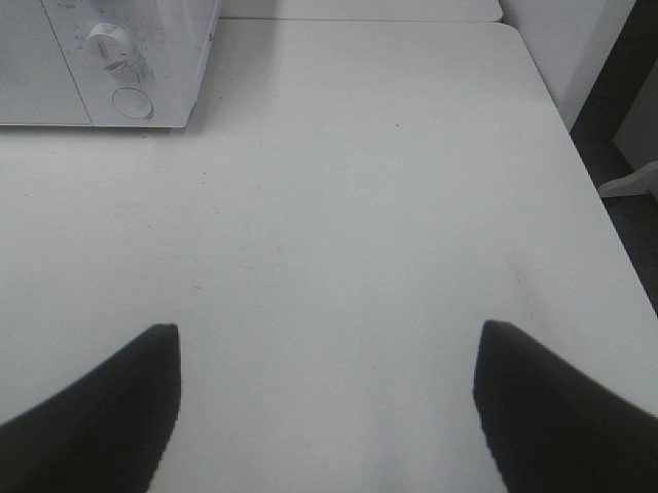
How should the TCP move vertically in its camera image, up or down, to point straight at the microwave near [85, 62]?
Up.

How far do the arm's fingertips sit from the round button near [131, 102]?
roughly 0.441 m

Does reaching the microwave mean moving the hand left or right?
Left, that's it.

